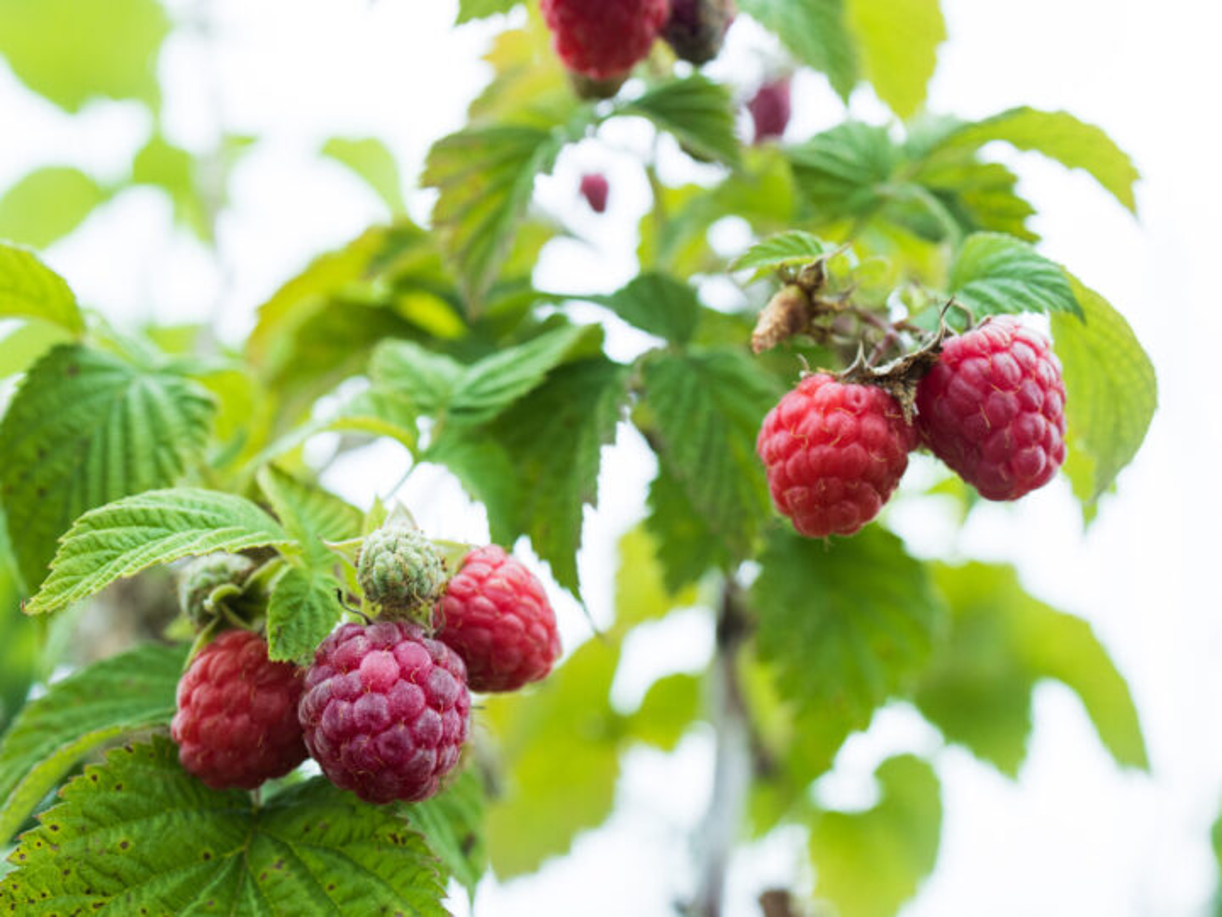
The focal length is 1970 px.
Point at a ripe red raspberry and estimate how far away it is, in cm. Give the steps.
Location: (995, 410)
Edges: (985, 323), (1008, 498)
Apparent size = √((1008 - 985)² + (498 - 323)²) = 177 px
True size ≈ 2.2 cm
Distance from the camera = focal length × true size / apparent size = 1970 × 2.2 / 177 = 24.5 cm
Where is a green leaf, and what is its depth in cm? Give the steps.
Location: (151, 539)
Edges: (26, 607), (263, 511)
Apparent size = √((263 - 26)² + (607 - 511)²) = 256 px
True size ≈ 3.1 cm
Distance from the camera = focal length × true size / apparent size = 1970 × 3.1 / 256 = 23.9 cm
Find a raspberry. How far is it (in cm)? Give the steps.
Location: (386, 710)
Edges: (369, 625), (403, 798)
Apparent size = √((403 - 369)² + (798 - 625)²) = 176 px
True size ≈ 2.1 cm
Distance from the camera = focal length × true size / apparent size = 1970 × 2.1 / 176 = 23.5 cm
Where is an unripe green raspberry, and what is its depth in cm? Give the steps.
Location: (401, 568)
Edges: (365, 542), (438, 596)
Apparent size = √((438 - 365)² + (596 - 542)²) = 91 px
True size ≈ 1.1 cm
Distance from the camera = focal length × true size / apparent size = 1970 × 1.1 / 91 = 23.8 cm
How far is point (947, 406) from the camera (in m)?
0.249
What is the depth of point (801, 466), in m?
0.248
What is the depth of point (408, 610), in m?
0.246
